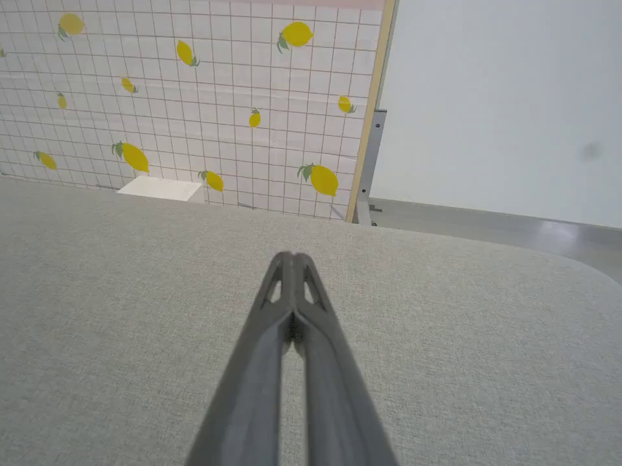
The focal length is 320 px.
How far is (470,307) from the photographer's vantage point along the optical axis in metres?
0.313

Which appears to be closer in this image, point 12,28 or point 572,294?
point 572,294

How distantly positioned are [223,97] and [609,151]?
112.3cm

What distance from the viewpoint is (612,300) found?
357mm

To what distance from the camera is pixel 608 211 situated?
1.093 metres

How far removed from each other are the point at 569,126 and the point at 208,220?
1.075 meters

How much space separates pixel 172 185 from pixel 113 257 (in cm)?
70.1

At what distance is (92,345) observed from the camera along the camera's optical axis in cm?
23.2

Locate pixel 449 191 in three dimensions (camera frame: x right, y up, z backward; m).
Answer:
(0.457, 0.139, -1.108)

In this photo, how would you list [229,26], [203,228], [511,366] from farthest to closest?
1. [229,26]
2. [203,228]
3. [511,366]

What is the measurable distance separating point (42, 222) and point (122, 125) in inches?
26.12

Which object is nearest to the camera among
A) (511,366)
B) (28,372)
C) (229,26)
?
(28,372)

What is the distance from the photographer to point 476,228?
1.170 metres

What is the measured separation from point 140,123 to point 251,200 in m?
0.394

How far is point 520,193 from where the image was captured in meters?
1.090

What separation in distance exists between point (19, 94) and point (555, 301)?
1.346 metres

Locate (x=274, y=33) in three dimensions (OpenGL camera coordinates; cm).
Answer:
(-8.6, 47.2, -74.4)

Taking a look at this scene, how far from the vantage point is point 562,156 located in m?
1.011

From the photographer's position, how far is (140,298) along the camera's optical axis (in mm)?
276

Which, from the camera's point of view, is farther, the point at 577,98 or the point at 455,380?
the point at 577,98

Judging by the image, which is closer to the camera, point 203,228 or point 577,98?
point 203,228

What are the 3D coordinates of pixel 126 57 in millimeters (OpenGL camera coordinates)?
(-489, 469, -796)

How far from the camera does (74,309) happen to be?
25.7 centimetres
